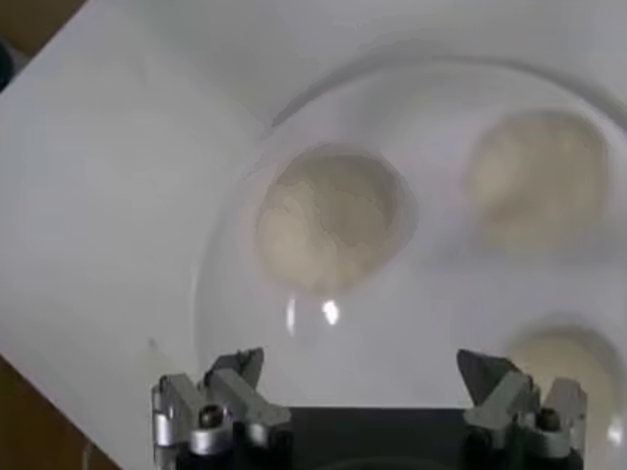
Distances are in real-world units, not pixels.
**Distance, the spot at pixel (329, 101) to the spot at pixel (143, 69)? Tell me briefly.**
Straight line: 121 millimetres.

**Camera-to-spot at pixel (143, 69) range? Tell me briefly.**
Roughly 323 millimetres.

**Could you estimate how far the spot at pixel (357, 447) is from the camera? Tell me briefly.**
Looks like 148 millimetres.

